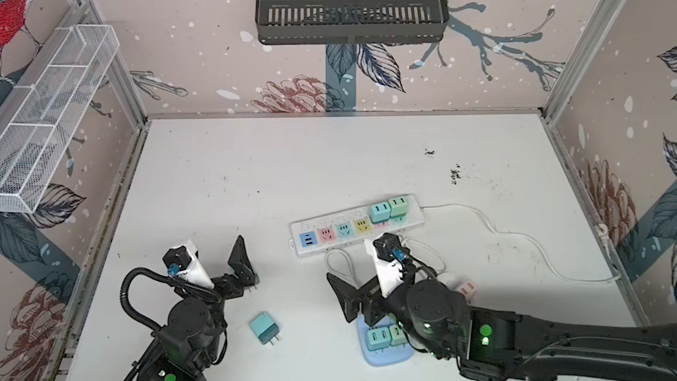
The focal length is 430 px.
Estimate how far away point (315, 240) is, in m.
0.950
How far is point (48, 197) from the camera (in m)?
0.893
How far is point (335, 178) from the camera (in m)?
1.091
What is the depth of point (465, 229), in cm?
99.6
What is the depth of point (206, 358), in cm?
65.2
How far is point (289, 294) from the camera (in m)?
0.899
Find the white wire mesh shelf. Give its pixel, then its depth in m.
(40, 121), 0.795 m
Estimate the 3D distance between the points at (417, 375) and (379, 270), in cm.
32.4
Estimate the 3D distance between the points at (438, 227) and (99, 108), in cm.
88.0
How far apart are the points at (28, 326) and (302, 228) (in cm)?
56.0
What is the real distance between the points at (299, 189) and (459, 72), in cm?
54.8
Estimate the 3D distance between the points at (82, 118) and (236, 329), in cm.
50.1
